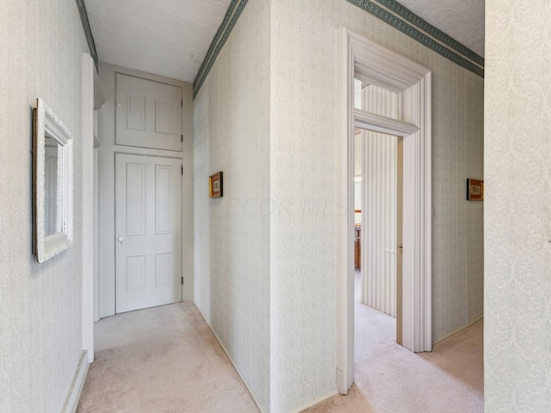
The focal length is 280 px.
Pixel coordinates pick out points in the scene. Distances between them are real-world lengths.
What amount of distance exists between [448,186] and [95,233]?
3685 mm

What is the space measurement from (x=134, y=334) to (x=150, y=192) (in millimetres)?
1581

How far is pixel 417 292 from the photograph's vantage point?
7.54 feet

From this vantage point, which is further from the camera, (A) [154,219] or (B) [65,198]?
(A) [154,219]

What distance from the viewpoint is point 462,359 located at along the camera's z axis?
2.21m

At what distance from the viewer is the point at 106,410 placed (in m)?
1.79

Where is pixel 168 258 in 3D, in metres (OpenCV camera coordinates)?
(-1.34, 0.66, 3.59)

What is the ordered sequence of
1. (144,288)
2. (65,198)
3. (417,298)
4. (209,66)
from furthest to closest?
(144,288), (209,66), (417,298), (65,198)

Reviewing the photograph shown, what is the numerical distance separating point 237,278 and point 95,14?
2.44m

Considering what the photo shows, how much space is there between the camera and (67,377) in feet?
5.66

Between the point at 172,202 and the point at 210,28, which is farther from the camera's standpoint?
the point at 172,202

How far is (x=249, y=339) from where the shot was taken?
6.32ft

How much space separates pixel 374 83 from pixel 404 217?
112 cm

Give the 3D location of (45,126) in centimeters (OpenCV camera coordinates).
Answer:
(-101, -35, 128)

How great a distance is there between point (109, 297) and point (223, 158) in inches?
86.9

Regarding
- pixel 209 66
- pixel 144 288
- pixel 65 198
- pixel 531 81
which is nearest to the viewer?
pixel 531 81

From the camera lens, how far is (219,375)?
6.87 ft

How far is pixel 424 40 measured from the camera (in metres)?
2.36

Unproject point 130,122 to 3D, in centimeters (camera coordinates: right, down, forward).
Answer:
(-169, -99, 337)

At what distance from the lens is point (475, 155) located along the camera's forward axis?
2767 mm

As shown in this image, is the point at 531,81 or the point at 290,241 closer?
the point at 531,81

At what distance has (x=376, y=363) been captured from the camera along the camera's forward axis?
7.20 ft

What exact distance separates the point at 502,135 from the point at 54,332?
7.32 feet
